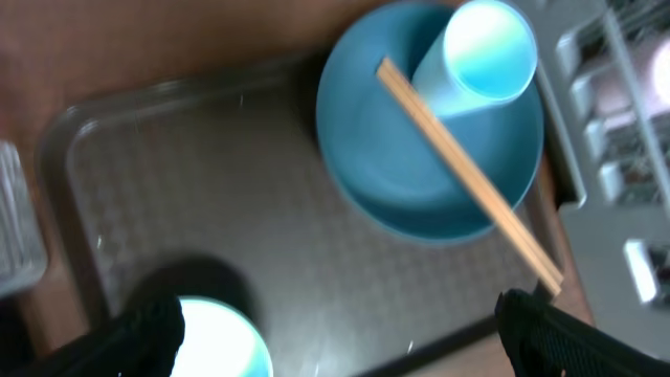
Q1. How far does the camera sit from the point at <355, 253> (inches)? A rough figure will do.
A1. Looks like 12 in.

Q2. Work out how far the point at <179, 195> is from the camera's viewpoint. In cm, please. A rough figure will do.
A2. It's 28 cm away.

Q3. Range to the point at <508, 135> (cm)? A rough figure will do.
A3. Approximately 32 cm.

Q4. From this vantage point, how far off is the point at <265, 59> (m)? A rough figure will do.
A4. Its depth is about 0.30 m.

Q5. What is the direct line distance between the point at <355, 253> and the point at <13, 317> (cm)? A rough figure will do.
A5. 26 cm

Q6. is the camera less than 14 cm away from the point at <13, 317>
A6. no

